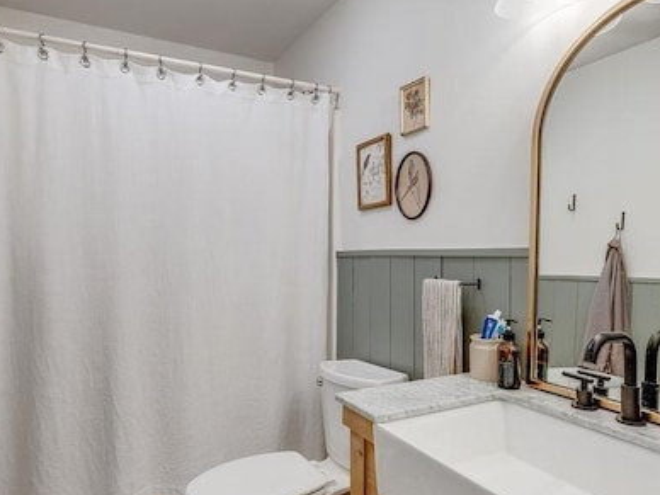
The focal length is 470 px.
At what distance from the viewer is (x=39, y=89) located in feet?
5.60

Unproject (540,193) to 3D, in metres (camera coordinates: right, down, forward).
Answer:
(0.57, -0.15, 1.26)

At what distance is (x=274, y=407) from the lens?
206 cm

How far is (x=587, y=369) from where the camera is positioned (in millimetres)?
1094

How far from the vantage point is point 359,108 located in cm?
207

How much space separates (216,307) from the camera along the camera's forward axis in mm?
1961

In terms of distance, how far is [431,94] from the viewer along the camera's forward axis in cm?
165

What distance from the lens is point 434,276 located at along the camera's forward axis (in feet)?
5.35

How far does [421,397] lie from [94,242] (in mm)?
1336

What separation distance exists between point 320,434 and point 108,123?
5.27 ft

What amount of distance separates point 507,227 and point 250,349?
47.0 inches

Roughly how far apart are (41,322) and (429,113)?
158 cm

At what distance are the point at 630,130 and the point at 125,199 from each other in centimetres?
167

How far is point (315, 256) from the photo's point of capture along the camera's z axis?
217 cm

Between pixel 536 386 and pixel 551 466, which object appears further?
pixel 536 386

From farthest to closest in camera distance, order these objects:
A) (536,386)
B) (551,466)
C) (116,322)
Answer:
(116,322), (536,386), (551,466)

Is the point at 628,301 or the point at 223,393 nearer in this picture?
the point at 628,301

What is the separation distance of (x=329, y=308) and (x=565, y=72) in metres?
1.43

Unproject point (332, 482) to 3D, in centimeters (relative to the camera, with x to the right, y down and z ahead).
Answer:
(1, 76, 151)

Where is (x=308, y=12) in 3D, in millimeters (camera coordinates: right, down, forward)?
(-104, -1171, 2339)

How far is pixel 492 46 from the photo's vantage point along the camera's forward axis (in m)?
1.41

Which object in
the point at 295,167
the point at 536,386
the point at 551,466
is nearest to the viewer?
the point at 551,466

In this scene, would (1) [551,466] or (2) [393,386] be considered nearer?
(1) [551,466]
